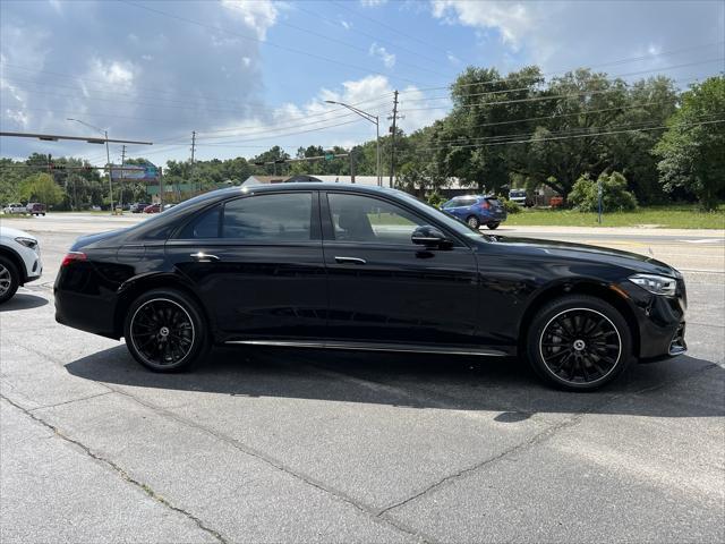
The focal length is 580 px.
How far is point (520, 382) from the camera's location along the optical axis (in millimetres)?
4688

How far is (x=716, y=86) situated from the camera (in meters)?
43.3

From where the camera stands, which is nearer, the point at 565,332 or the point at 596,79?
the point at 565,332

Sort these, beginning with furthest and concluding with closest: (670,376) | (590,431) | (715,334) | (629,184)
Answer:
(629,184), (715,334), (670,376), (590,431)

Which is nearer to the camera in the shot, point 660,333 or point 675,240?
point 660,333

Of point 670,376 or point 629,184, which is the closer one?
point 670,376

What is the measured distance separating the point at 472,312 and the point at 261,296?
171 centimetres

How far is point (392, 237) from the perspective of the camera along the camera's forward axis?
4.63 meters

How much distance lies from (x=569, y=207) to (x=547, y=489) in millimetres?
55950

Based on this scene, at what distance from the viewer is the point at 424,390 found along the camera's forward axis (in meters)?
4.54

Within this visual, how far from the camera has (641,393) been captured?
441 cm

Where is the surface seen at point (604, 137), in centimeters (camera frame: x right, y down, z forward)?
(2417, -1341, 5788)

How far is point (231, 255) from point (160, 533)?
252 cm

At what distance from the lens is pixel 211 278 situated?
4836 millimetres

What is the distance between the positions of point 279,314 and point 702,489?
10.2 feet

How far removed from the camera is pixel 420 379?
4812 millimetres

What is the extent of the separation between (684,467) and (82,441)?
3632 millimetres

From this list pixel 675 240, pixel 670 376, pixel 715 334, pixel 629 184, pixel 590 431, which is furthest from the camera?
pixel 629 184

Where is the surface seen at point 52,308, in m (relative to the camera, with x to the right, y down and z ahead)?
(-4.33, 0.51, 8.09)

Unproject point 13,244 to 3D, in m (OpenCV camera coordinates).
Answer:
(-5.12, -0.41, 8.49)

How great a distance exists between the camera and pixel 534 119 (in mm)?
60000

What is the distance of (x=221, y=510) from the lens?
2.88 m

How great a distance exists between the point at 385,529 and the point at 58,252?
1673 centimetres
